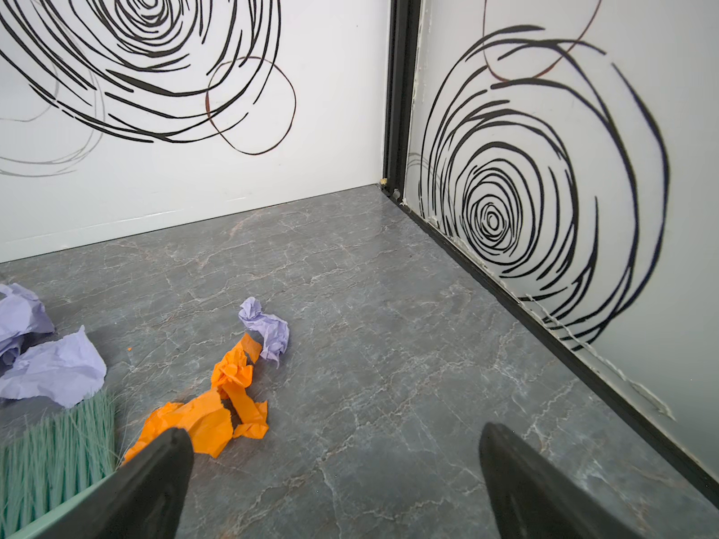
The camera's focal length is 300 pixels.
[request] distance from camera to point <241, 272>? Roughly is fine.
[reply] Looking through the camera, point <241, 272> is about 13 in away.
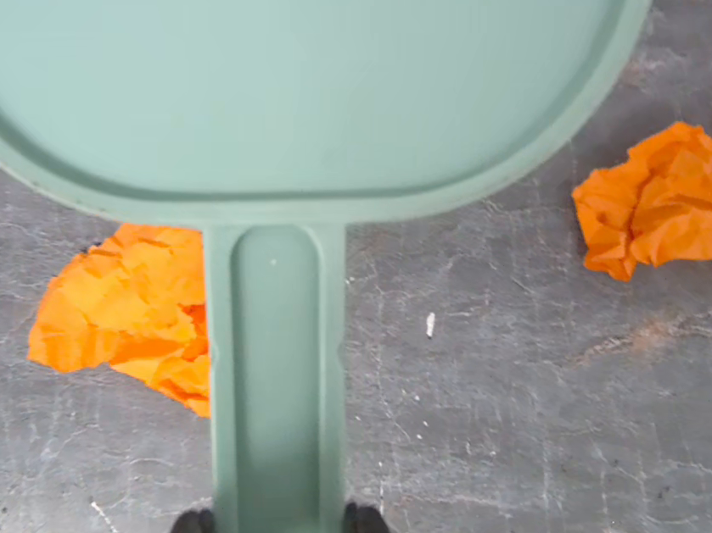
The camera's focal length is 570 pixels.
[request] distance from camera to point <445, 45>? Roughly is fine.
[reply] Looking through the camera, point <445, 45> is about 4 in away.
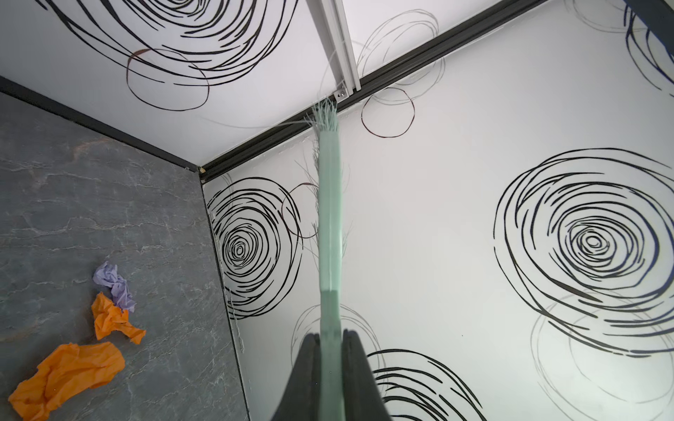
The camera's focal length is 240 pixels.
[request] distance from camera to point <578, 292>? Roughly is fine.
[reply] Looking through the camera, point <578, 292> is about 15 in away.
